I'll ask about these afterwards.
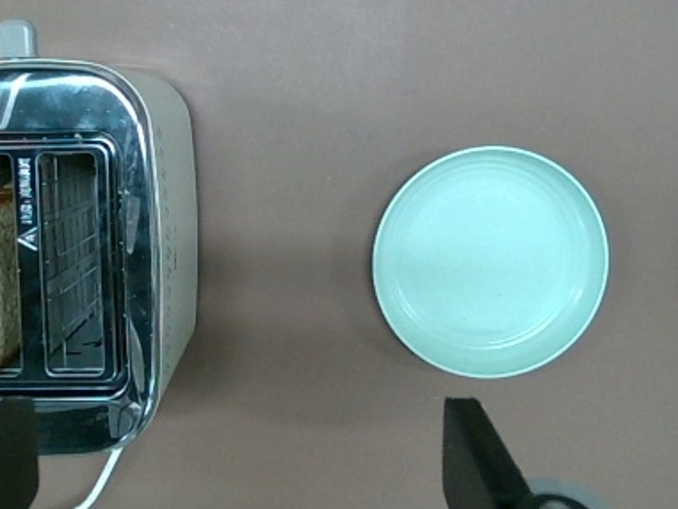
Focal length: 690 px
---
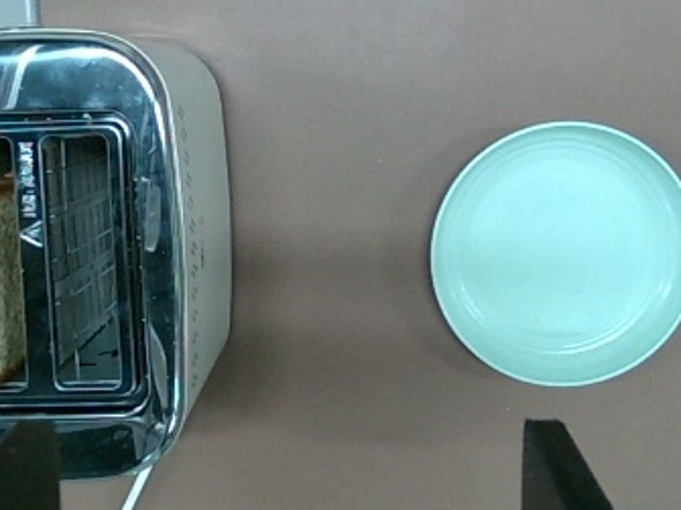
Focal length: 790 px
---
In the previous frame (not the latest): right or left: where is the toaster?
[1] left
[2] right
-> 1
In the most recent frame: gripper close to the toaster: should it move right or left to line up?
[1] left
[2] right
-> 1
